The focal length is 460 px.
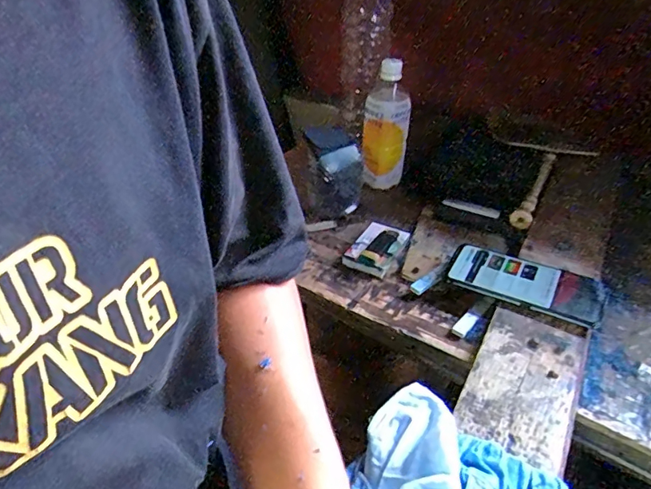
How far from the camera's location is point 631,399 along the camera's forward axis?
1.549 ft

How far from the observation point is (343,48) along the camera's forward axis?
2.549 ft

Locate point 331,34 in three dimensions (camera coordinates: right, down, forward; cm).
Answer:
(0.9, -35.8, 77.6)

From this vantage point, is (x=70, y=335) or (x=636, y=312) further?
(x=636, y=312)

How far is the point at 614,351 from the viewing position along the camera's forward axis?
0.51 m

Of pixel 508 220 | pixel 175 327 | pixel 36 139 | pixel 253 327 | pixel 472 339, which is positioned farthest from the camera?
pixel 508 220

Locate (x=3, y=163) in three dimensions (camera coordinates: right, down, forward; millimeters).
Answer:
(-96, -24, 132)

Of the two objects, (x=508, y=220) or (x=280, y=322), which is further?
(x=508, y=220)

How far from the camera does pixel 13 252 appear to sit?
0.14 meters

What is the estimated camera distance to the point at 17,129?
0.447 feet

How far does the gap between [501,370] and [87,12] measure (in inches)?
17.87

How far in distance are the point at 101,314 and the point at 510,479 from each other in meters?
0.34

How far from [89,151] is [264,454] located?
0.20 meters

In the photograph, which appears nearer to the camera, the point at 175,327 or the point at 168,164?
the point at 168,164

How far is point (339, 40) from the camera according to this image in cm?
77.2

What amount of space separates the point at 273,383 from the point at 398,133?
1.747 ft

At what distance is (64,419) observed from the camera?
16.8 cm

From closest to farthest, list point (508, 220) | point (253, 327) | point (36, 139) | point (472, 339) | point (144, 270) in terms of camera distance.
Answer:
point (36, 139), point (144, 270), point (253, 327), point (472, 339), point (508, 220)

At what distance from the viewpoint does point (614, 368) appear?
0.49 meters

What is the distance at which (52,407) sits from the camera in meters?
0.16

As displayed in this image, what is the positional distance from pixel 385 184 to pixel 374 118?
119 mm

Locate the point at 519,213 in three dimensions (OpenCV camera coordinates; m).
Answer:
(0.282, -0.045, 0.680)
